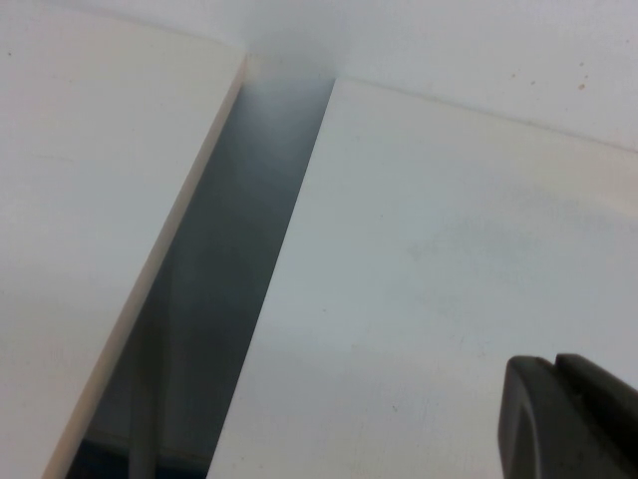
the spot at pixel (x=22, y=375) depth value = 27.2 centimeters
camera depth of the spot at pixel (x=593, y=66) = 53.2 centimeters
the spot at pixel (x=257, y=419)-the spot at pixel (x=378, y=76) closer to camera = The spot at pixel (x=257, y=419)
less depth (the spot at pixel (x=373, y=236) vs the spot at pixel (x=466, y=406)) = The spot at pixel (x=466, y=406)
dist the spot at pixel (x=22, y=375) to the spot at pixel (x=593, y=66) = 50.5 centimeters
the spot at pixel (x=419, y=175) ↔ the spot at pixel (x=378, y=76) distance = 14.6 centimeters
estimated 3D distance, the spot at pixel (x=257, y=419) to the spot at pixel (x=373, y=236) = 16.7 centimeters
